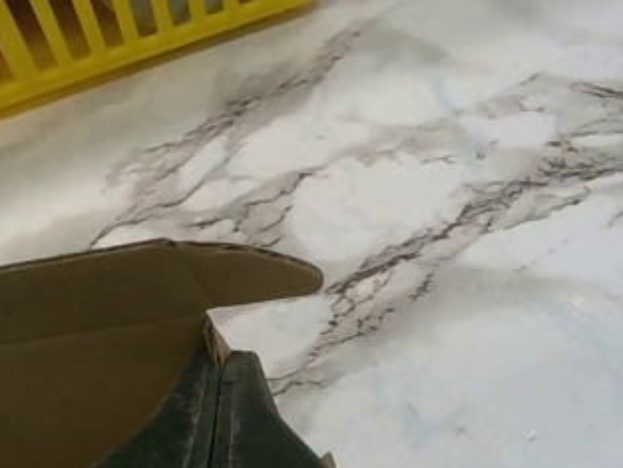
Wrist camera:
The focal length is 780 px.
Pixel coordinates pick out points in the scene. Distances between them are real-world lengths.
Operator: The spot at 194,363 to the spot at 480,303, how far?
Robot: 144 millimeters
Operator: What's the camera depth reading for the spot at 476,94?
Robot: Estimated at 310 millimeters.
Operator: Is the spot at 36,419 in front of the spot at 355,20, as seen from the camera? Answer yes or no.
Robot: yes
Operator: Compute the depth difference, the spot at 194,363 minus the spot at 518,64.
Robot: Depth difference is -180 millimeters.
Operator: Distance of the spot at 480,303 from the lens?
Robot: It's 259 millimeters away.
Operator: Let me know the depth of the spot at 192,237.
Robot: Depth: 284 millimeters.
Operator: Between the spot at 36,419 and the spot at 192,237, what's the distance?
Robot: About 136 millimeters apart.
